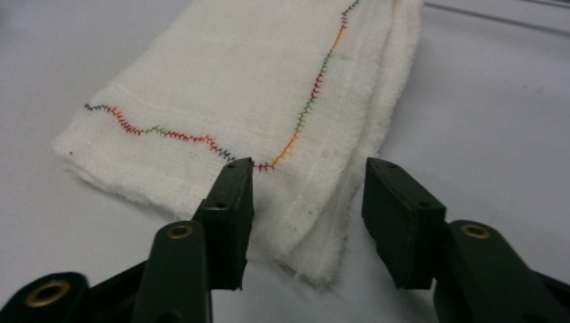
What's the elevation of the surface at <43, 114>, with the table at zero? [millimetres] about 0 millimetres
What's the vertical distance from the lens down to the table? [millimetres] about 111 millimetres
